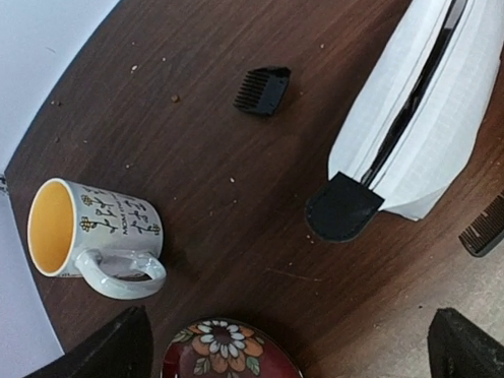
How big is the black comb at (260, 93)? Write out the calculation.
Actual size: about 5.0 cm
Edges: (252, 113), (272, 67)
Apparent size = sqrt((272 - 252)^2 + (113 - 67)^2) = 50 px
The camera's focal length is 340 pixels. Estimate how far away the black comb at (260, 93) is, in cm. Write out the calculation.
Distance from the camera = focal length * actual size / apparent size = 340 * 5.0 / 50 = 34.0 cm
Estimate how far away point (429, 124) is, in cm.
17.8
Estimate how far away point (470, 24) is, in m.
0.186
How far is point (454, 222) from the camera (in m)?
0.249
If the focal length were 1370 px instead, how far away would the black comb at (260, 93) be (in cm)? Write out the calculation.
Distance from the camera = focal length * actual size / apparent size = 1370 * 5.0 / 50 = 137.0 cm
